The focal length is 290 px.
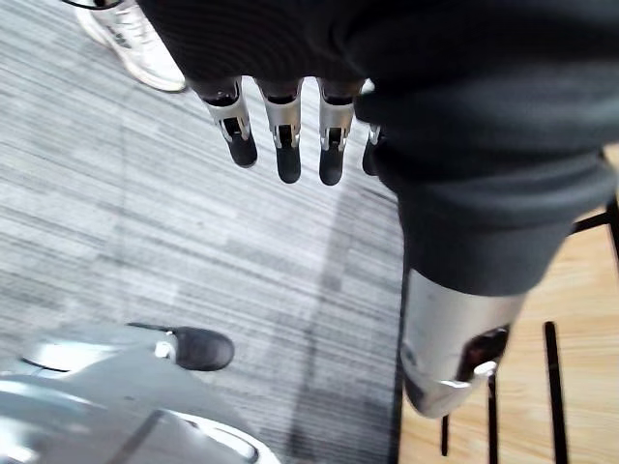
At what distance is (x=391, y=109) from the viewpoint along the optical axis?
2.37 inches

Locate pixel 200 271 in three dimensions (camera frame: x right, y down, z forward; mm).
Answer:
(-211, 55, 522)

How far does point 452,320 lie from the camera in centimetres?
7.2

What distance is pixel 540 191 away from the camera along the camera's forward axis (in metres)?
0.05

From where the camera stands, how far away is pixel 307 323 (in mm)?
556

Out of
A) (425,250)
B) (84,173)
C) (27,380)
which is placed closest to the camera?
(425,250)

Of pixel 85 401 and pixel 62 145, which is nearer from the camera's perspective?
pixel 85 401

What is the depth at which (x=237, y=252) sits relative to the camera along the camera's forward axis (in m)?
0.56

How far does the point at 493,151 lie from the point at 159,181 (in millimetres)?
606

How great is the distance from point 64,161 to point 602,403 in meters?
0.80

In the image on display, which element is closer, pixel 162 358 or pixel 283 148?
pixel 283 148

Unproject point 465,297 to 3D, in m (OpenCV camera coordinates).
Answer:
(0.034, 0.013, 0.067)

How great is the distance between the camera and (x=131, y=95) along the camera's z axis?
0.57 m

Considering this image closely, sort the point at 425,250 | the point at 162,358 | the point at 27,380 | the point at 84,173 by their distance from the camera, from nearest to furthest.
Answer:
1. the point at 425,250
2. the point at 27,380
3. the point at 162,358
4. the point at 84,173

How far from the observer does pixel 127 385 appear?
178 millimetres

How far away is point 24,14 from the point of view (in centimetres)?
53.9

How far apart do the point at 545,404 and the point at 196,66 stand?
410 mm

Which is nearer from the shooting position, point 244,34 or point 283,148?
point 244,34

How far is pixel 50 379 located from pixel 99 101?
58.5 centimetres

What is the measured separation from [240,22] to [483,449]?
1.499 feet

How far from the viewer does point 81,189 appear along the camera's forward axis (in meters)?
0.51

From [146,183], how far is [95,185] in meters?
0.08

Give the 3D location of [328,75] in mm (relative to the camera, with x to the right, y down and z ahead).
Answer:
(3, -52, 92)
